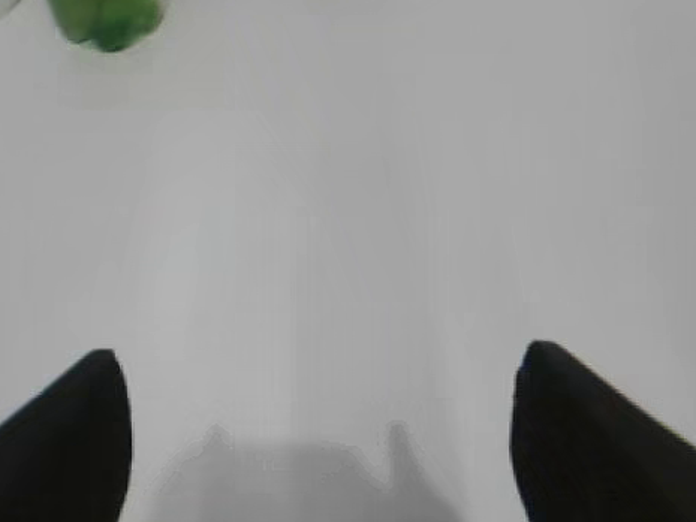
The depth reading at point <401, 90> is 38.6cm.
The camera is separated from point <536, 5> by 42.6cm.
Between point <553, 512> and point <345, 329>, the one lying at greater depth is point <345, 329>.
